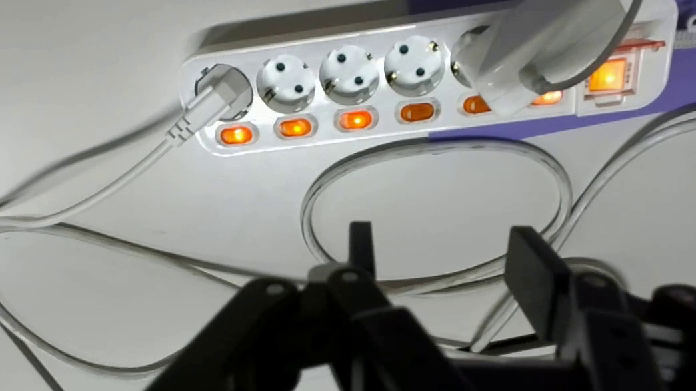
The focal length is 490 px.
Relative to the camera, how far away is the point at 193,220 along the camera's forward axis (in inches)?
16.37

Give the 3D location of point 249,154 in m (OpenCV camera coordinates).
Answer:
(-0.078, -0.032, 0.386)

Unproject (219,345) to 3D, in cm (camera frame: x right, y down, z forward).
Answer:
(-2.6, 3.0, 9.7)

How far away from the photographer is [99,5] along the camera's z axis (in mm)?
339

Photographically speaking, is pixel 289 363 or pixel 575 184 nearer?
pixel 289 363

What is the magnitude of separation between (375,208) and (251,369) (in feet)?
1.023

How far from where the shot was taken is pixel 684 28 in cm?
33.0

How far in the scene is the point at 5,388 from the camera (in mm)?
519

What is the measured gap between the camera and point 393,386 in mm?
82

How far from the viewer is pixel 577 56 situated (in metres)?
0.224

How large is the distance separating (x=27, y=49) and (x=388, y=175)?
27.8 cm

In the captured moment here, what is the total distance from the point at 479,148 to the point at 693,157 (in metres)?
0.167

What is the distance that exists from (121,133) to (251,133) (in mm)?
116

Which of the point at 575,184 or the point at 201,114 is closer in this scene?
the point at 201,114

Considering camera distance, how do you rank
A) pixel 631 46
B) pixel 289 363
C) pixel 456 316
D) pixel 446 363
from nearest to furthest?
pixel 446 363 < pixel 289 363 < pixel 631 46 < pixel 456 316

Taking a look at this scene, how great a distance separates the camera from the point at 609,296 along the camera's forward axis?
0.118 m

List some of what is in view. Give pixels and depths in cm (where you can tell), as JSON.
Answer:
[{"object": "large square power button", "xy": [609, 76], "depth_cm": 31.0}, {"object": "white power strip", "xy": [386, 96], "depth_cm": 32.3}, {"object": "white adapter", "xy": [551, 37], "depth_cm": 22.7}, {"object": "white plug", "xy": [212, 104], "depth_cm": 30.8}, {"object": "reddish clear cover", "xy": [641, 44]}]

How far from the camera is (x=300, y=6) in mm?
335
